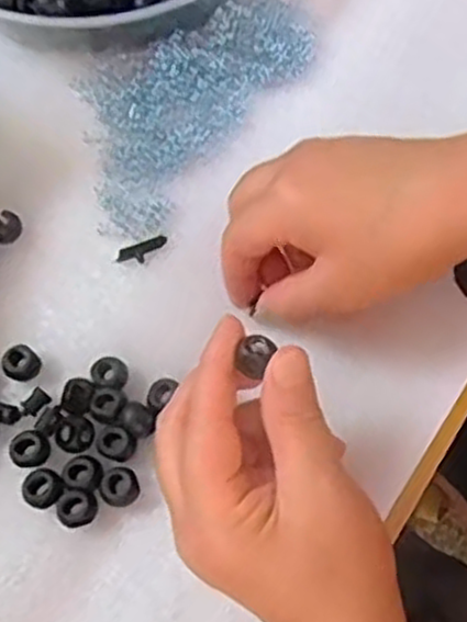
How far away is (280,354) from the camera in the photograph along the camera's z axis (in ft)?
1.047

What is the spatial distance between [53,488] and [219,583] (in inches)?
4.21

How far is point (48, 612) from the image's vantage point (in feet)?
1.218

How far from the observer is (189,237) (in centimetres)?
43.3

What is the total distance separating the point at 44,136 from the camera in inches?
18.54

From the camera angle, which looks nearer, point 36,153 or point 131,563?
point 131,563

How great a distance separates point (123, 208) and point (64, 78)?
96 mm

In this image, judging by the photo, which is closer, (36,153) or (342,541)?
(342,541)

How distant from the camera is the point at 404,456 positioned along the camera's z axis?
1.230 ft

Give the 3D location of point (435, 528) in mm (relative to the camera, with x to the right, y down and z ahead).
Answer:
(204, 221, 796)

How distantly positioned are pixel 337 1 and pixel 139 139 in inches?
5.83

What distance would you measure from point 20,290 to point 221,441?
6.78 inches

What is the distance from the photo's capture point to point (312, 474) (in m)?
0.305

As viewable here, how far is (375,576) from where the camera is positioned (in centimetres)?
30.5

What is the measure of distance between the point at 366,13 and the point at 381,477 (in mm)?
278

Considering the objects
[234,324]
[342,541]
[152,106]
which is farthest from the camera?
[152,106]

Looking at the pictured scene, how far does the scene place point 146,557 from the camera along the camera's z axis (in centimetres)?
37.4

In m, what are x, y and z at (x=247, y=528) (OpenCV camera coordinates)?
(0.006, 0.080, 0.298)

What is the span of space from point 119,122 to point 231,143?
0.208 feet

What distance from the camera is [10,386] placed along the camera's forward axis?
0.413 metres

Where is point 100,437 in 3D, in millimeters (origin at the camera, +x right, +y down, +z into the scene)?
(-61, 60, 391)

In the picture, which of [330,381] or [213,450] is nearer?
[213,450]

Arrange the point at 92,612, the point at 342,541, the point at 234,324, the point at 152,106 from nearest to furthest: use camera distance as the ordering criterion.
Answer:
1. the point at 342,541
2. the point at 234,324
3. the point at 92,612
4. the point at 152,106
